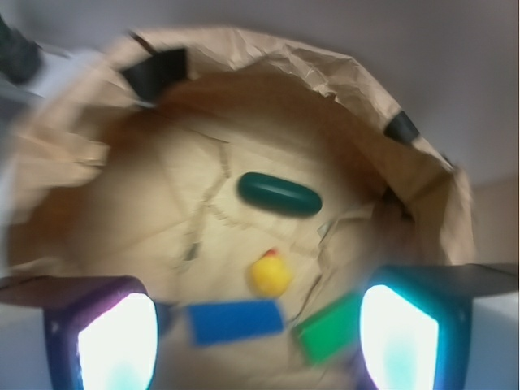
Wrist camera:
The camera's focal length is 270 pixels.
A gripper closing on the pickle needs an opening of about 2.8 centimetres.
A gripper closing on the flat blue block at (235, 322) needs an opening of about 2.9 centimetres.
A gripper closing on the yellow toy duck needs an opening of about 3.5 centimetres.
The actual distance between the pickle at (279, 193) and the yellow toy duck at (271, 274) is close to 6.5 centimetres.
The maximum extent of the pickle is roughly 7.4 centimetres.
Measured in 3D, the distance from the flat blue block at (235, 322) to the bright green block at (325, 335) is 7.1 centimetres.
